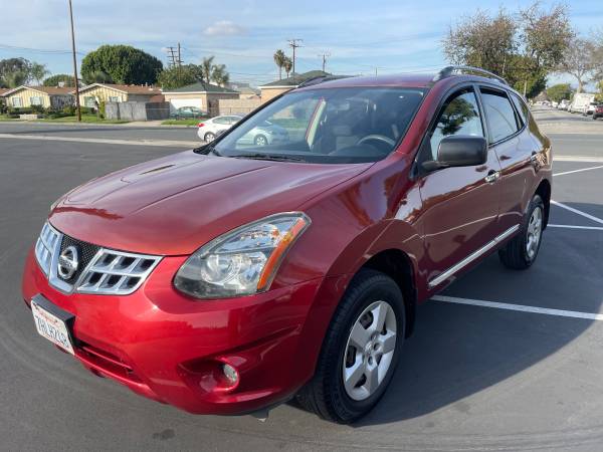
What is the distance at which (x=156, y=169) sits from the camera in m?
3.12

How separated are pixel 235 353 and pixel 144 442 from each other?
0.91 m

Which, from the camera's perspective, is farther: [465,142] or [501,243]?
[501,243]

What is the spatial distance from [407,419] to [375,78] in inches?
94.6

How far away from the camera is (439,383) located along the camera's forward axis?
2957mm

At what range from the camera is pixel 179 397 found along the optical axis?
2.02m

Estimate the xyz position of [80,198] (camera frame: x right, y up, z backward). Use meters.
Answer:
(-1.18, 0.15, -2.69)

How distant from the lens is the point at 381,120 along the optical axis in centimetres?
319

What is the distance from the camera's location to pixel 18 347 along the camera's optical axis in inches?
133

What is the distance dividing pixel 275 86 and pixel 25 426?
5549 centimetres

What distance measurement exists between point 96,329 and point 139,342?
0.22 m

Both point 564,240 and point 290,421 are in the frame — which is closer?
point 290,421

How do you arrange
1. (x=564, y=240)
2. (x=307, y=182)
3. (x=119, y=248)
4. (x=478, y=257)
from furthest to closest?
(x=564, y=240)
(x=478, y=257)
(x=307, y=182)
(x=119, y=248)

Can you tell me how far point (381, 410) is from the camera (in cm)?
271

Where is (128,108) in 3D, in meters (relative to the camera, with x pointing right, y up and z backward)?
(-17.87, 12.07, -51.75)

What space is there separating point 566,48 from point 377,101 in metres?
36.2

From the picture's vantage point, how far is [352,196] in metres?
2.40

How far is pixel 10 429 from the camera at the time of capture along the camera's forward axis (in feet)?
8.37

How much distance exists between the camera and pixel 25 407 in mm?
2736

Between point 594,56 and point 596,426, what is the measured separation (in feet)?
220

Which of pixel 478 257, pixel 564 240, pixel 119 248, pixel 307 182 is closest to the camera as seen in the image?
pixel 119 248

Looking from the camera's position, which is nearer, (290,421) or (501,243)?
(290,421)

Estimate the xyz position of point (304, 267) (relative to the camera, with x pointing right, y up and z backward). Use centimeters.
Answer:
(1, -17, -207)
